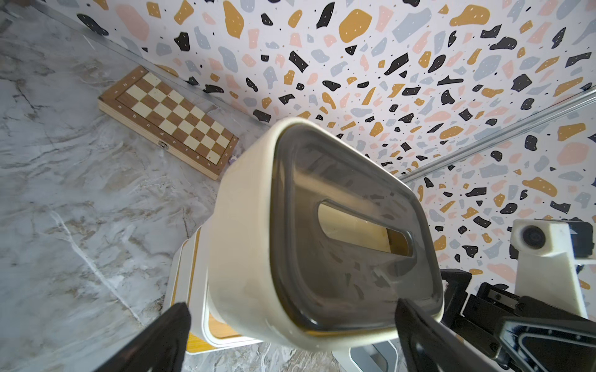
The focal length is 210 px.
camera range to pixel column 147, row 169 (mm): 408
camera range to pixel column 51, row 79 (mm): 365
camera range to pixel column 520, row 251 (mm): 213
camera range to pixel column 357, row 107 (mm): 623
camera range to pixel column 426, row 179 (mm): 875
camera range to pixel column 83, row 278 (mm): 309
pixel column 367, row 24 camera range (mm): 438
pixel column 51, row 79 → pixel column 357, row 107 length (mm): 665
